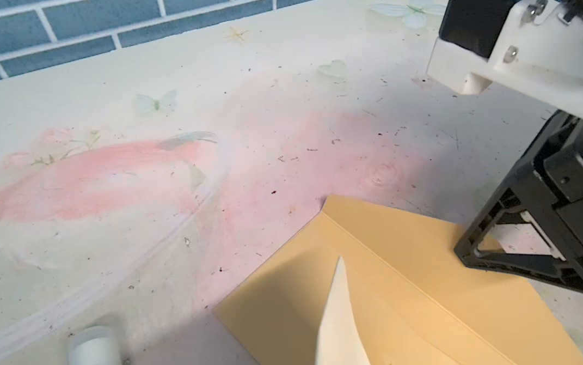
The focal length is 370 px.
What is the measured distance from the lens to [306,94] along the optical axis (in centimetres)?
39.8

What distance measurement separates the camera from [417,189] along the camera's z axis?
0.31m

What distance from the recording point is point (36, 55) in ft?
1.47

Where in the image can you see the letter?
[348,357]

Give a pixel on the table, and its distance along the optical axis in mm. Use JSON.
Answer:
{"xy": [143, 102], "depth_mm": 392}

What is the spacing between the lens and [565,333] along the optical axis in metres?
0.23

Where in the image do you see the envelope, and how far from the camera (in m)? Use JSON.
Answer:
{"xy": [455, 357], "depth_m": 0.221}

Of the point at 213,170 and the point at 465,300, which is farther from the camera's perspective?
the point at 213,170

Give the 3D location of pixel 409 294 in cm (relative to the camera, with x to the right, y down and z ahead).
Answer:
(8.3, 7.4, 24.8)

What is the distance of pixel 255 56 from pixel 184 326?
1.000 ft

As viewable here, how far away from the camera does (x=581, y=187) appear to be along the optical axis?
0.15 metres

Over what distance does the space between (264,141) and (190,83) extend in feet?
0.40

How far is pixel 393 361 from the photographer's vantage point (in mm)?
219

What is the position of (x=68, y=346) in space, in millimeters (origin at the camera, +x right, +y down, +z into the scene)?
(-140, 97, 235)

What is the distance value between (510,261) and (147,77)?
0.39m

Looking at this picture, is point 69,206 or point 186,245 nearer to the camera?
point 186,245

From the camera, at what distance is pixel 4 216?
0.992 ft

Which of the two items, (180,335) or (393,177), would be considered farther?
(393,177)

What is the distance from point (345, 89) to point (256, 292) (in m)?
0.24

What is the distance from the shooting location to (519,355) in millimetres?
221
